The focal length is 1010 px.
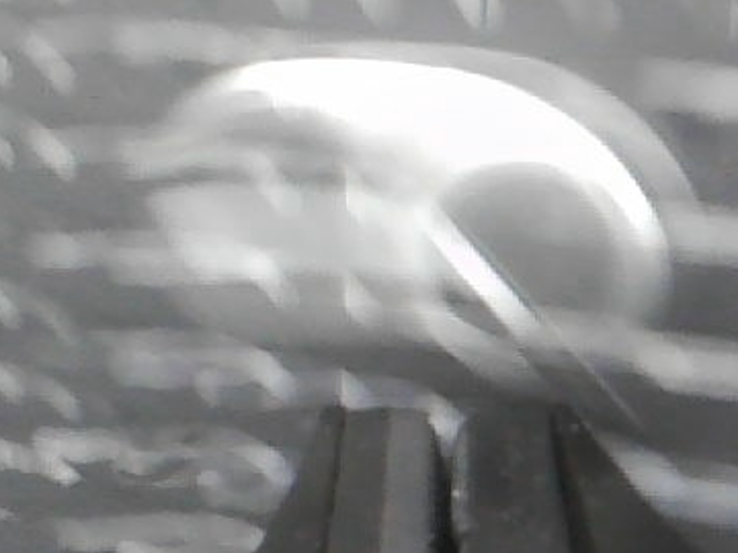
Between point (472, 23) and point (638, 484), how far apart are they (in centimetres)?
7.6

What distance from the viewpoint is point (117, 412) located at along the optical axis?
0.196 metres

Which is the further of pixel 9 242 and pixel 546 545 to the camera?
pixel 9 242

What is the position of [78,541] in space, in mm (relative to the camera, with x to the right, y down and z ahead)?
(-55, 50, 203)

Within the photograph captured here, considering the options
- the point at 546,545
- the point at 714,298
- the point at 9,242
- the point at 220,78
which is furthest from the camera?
the point at 9,242

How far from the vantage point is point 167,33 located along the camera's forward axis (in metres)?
0.175

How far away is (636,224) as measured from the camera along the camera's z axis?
0.480ft

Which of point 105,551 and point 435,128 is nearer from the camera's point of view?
point 435,128

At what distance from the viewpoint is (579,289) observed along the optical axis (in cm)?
15.3

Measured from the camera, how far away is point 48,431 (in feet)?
0.662

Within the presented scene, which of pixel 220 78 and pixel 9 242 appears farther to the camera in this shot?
pixel 9 242

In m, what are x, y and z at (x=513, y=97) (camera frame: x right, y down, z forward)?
(0.022, -0.027, 0.151)

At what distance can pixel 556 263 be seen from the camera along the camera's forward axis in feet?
0.503

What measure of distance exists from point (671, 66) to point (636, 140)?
1.2cm

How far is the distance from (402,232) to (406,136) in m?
0.016

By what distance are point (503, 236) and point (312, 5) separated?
48 millimetres

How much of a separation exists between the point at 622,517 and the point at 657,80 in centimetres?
7.4

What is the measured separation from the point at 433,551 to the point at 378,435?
1.8 centimetres

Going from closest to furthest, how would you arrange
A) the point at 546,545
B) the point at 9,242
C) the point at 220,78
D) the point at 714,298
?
the point at 546,545
the point at 714,298
the point at 220,78
the point at 9,242

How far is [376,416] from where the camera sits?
0.109 metres

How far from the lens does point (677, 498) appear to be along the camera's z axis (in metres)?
0.155

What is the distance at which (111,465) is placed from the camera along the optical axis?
0.649 ft

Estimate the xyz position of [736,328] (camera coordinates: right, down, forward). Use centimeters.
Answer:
(5.3, 0.8, 14.5)
